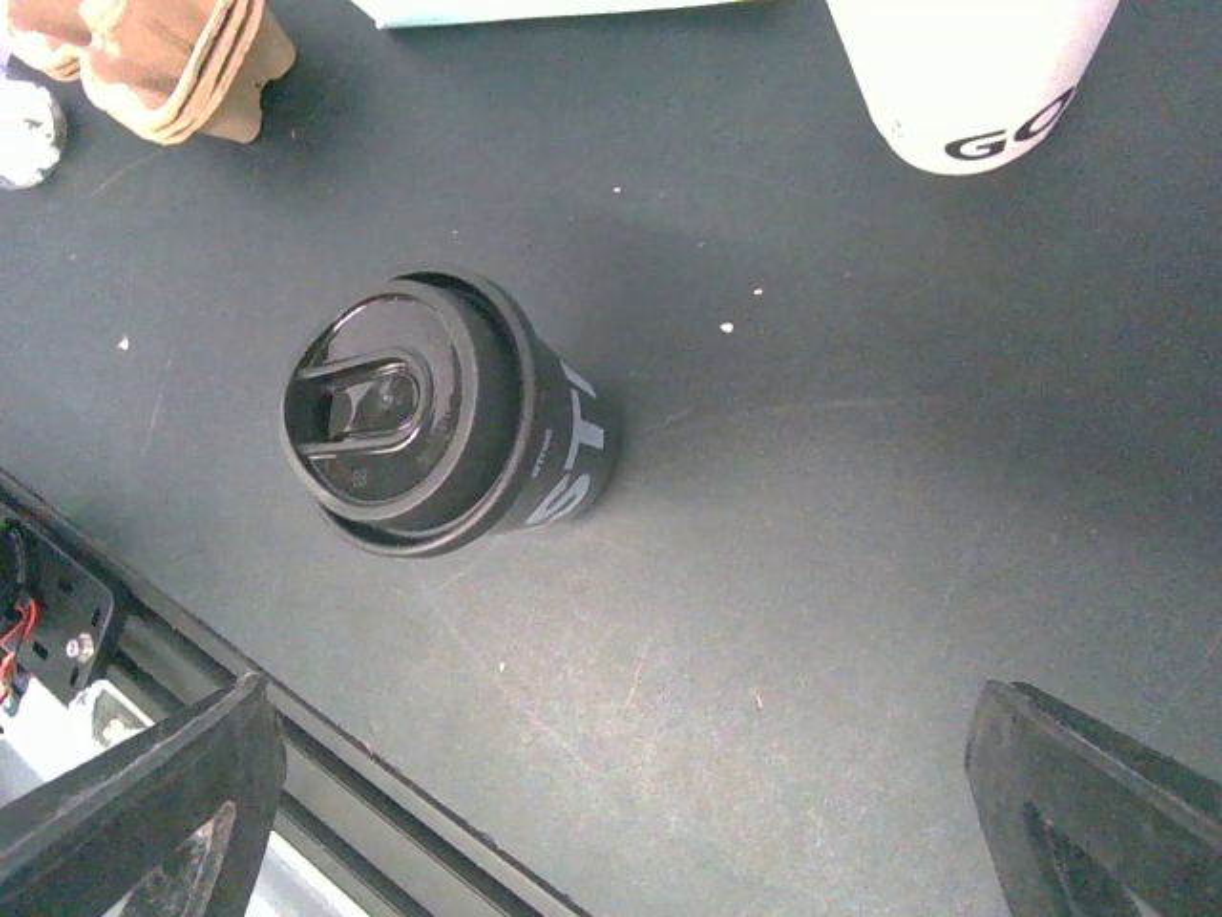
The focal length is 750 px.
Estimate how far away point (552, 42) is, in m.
0.337
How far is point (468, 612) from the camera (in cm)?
31.8
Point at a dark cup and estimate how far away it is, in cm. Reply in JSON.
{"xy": [440, 428], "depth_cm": 20.5}
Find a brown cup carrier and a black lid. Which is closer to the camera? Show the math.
Brown cup carrier: at (201, 86), depth ~ 36.1 cm
Black lid: at (405, 392), depth ~ 21.4 cm
Comparison: 21.4 < 36.1
Closer: black lid
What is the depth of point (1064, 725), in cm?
7.9
